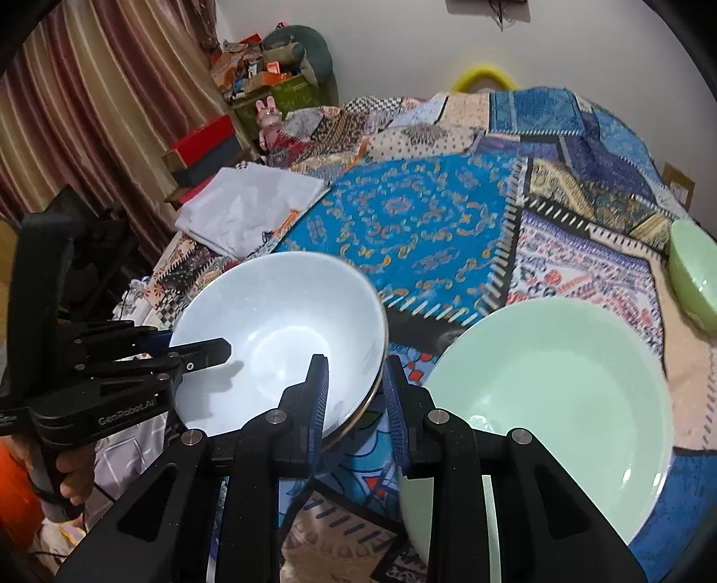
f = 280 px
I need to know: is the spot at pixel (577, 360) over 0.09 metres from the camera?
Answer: yes
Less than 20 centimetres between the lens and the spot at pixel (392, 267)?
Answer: no
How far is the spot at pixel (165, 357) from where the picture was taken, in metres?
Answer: That's 0.127 metres.
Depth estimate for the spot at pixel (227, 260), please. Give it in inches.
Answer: The camera is 21.6 inches from the spot at pixel (227, 260).
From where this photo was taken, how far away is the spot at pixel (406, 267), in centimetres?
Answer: 23.8 centimetres or so.
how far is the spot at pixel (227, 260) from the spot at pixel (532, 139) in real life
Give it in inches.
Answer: Best guess: 29.2 inches.
